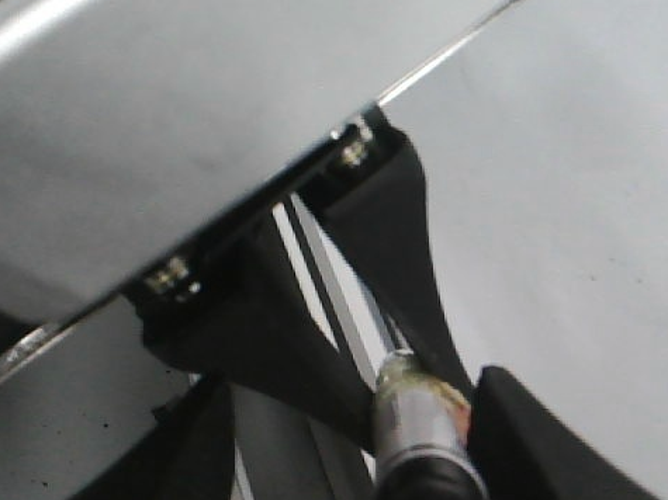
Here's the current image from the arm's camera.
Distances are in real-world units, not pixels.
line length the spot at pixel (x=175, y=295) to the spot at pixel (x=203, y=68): 8.8 cm
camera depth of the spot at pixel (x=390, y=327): 42.2 cm
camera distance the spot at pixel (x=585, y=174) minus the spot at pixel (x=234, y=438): 17.0 cm
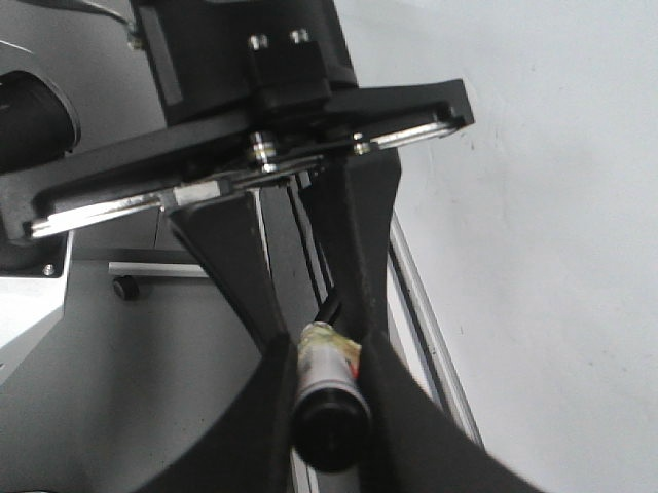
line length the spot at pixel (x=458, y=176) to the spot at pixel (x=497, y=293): 10.2 cm
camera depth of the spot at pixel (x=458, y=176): 40.0 cm
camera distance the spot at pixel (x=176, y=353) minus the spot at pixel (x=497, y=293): 85.5 cm
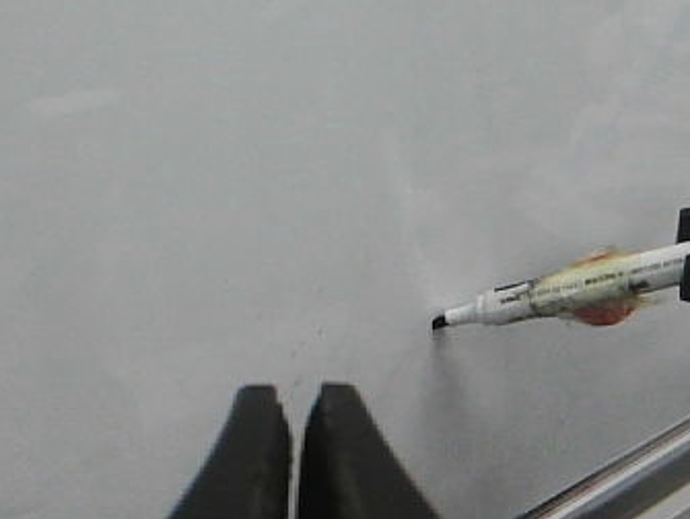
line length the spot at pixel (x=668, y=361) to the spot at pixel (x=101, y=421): 32.7 cm
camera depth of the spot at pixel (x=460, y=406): 44.4 cm
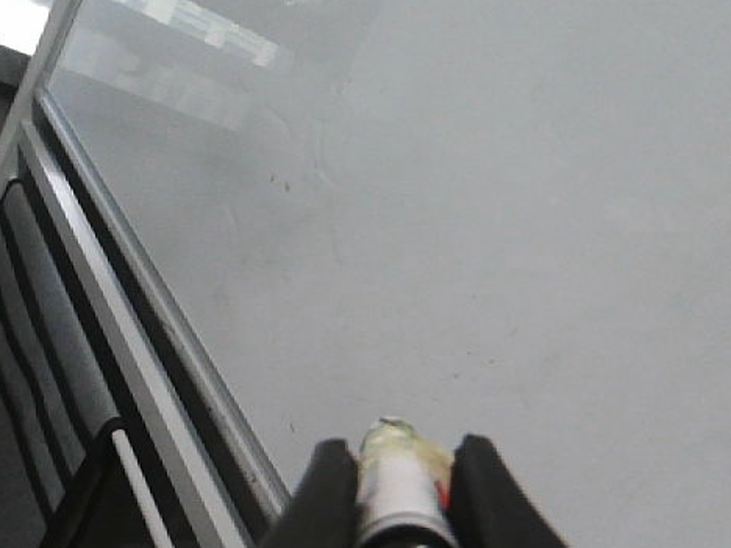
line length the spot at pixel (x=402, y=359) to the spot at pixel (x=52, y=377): 39.8 cm
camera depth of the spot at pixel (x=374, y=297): 38.2 cm
